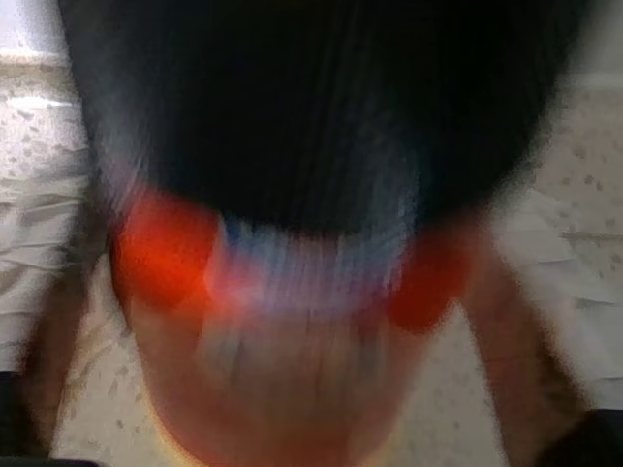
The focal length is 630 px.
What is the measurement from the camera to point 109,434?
5.44 inches

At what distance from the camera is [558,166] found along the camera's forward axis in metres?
0.183

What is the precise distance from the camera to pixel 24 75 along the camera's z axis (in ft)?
0.516

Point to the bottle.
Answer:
(289, 252)

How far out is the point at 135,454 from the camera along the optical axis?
0.136 m

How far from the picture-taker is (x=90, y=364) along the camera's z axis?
0.149 metres

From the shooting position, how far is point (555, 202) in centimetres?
19.2

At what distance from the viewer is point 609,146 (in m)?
0.179
